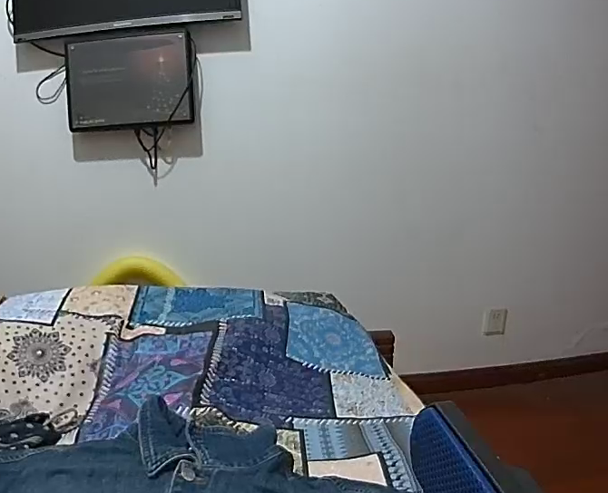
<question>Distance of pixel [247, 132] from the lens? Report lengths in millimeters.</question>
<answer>1716 mm</answer>
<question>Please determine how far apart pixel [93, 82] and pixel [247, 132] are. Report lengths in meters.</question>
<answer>0.501 m</answer>
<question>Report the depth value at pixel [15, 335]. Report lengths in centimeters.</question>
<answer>85.3 cm</answer>
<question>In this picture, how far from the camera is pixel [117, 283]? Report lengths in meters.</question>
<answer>1.739 m</answer>
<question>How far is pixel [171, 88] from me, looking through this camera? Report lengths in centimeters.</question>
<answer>158.8 cm</answer>
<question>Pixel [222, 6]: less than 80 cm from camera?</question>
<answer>no</answer>
